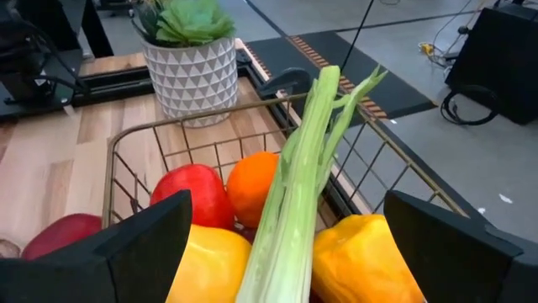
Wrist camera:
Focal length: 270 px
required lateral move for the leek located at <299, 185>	right
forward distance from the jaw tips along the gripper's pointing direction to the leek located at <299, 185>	71 mm
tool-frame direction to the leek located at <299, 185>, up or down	down
